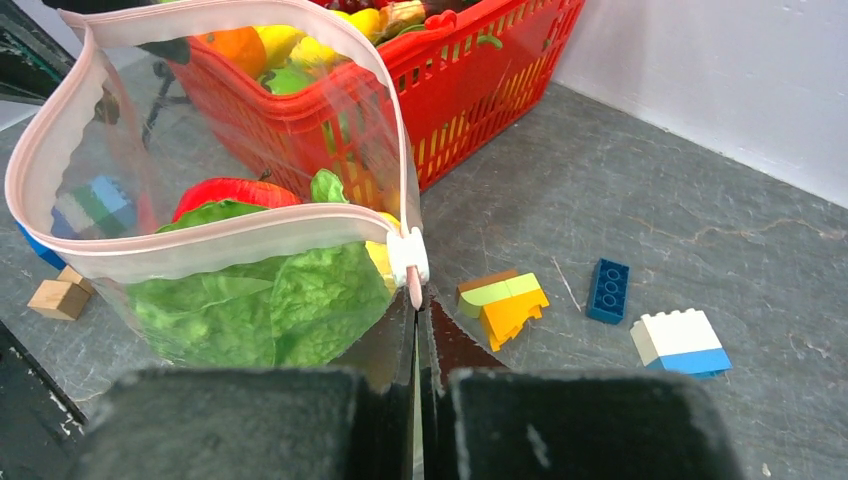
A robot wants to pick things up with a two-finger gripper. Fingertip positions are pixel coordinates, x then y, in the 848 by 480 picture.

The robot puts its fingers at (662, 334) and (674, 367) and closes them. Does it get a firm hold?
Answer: No

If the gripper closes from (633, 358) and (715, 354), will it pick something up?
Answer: Yes

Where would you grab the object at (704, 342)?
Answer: [[649, 310], [689, 395]]

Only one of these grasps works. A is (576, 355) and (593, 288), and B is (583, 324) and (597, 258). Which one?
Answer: B

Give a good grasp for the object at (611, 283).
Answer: [[579, 286], [630, 303]]

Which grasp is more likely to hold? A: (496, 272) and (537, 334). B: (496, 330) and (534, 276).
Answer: A

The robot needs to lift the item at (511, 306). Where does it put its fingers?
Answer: [[454, 290], [534, 331]]

